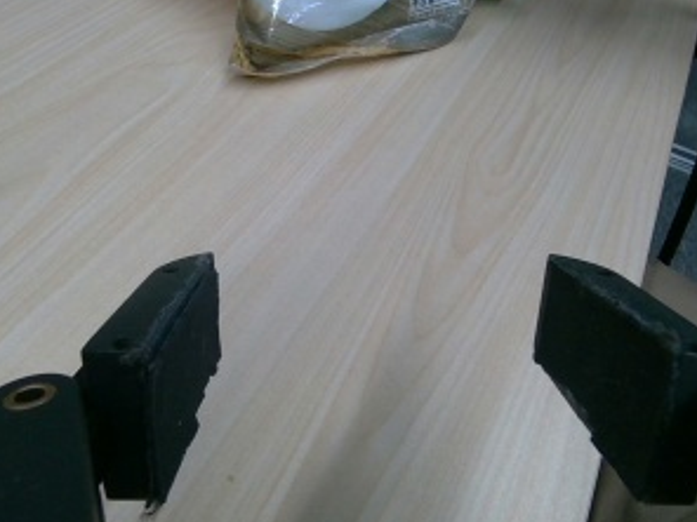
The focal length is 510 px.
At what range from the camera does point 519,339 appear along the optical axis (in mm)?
185

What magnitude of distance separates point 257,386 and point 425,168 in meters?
0.12

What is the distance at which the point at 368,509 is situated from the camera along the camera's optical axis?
0.486 feet

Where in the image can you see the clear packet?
(354,15)

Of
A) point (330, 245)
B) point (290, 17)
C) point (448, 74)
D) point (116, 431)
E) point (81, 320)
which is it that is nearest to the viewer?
point (116, 431)

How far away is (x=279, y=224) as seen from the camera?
0.20 meters

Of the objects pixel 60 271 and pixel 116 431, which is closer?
pixel 116 431

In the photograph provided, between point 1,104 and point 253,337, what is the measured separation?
17.1 cm

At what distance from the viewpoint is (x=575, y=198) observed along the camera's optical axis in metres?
0.23

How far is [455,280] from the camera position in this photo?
19.7cm

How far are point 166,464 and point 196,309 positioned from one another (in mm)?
25

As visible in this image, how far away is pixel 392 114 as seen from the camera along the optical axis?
251mm

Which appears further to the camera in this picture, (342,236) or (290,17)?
(290,17)

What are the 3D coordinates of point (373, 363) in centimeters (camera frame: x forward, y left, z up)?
(17.4, -0.8, -3.5)

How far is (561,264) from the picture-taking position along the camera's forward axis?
0.317 ft

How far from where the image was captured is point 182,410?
80 millimetres

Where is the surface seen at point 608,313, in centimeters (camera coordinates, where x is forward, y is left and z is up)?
(8.2, -4.1, -0.8)

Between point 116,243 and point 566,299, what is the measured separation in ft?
0.53
